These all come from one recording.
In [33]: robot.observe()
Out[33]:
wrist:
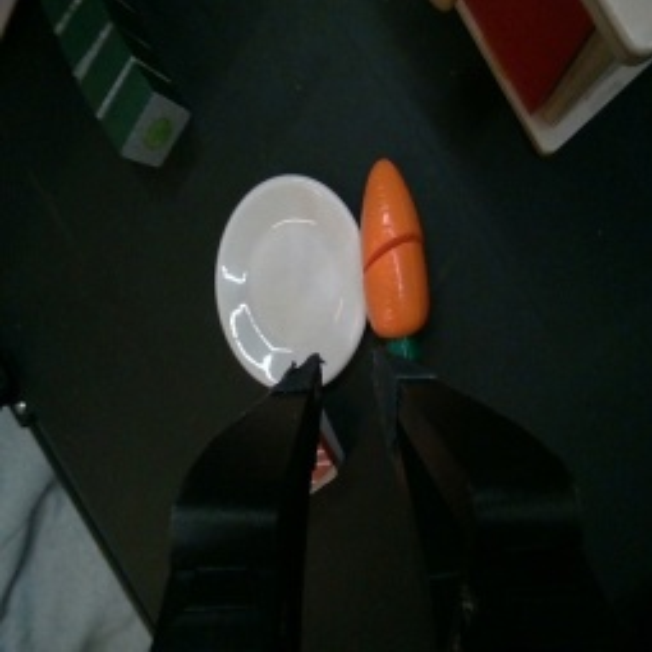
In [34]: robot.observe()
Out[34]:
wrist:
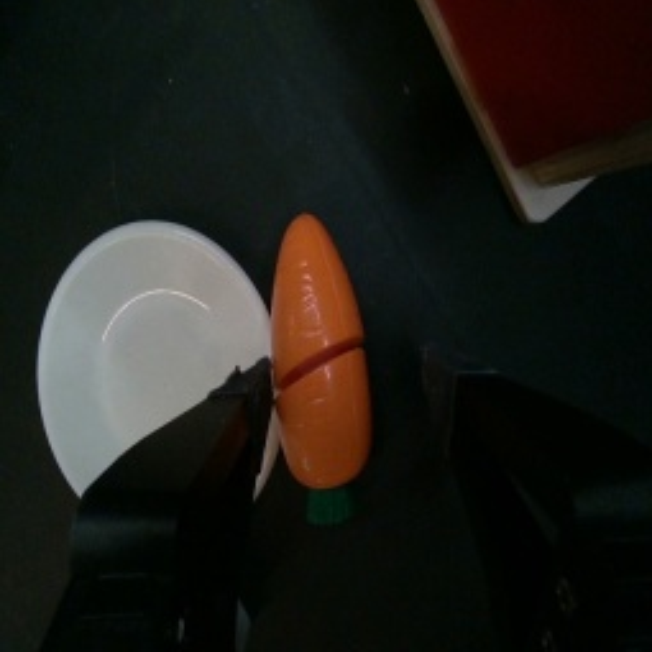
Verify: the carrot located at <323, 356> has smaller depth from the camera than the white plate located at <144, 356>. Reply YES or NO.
YES.
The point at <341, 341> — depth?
Maybe 5.2 in.
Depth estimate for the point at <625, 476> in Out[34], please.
2.8 in from the camera.
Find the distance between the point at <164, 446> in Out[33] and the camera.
Roughly 10.5 in from the viewpoint.
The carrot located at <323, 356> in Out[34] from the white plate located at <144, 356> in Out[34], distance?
It comes to 2.9 in.
